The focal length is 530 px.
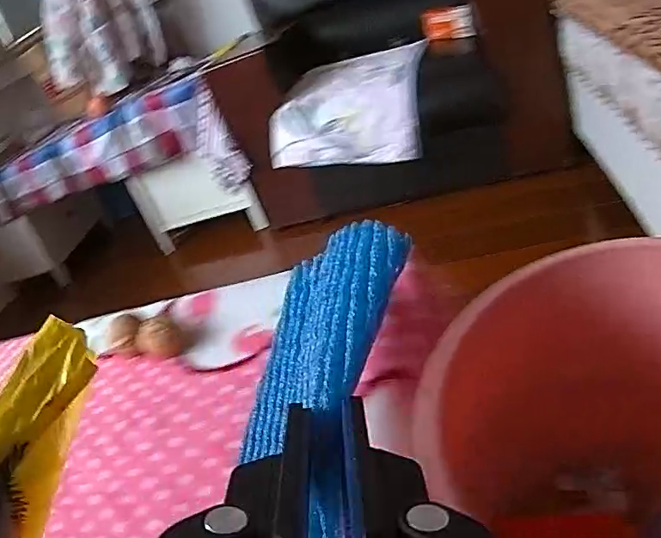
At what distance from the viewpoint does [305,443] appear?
0.100 metres

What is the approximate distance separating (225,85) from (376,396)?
123.6 centimetres

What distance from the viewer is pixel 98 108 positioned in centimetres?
150.9

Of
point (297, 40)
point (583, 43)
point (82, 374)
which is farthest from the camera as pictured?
point (297, 40)

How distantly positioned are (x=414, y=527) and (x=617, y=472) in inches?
13.64

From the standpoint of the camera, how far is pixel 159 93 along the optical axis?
1.415 m

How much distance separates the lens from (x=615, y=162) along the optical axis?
1.033 meters

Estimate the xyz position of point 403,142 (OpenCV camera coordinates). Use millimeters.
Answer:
(184, -318, 1302)

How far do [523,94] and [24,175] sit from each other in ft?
5.254

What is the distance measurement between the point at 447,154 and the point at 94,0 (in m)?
1.266

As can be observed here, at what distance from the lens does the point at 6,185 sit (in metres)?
1.635

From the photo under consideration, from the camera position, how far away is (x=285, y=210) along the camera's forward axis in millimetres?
1557

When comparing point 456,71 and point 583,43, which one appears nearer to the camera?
point 583,43

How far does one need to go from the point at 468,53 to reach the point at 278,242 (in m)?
0.771

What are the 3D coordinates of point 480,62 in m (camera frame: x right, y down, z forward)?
(0.383, -0.525, 1.238)

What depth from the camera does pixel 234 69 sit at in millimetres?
1315

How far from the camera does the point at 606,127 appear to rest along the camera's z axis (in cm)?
102.9

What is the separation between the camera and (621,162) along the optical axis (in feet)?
3.266

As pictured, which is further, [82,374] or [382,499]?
[82,374]

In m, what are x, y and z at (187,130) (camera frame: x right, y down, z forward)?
(-0.412, -0.403, 1.463)

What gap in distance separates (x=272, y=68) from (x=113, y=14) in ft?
2.391

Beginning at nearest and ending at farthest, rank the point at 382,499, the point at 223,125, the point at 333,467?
1. the point at 382,499
2. the point at 333,467
3. the point at 223,125

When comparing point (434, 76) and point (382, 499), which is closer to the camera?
point (382, 499)
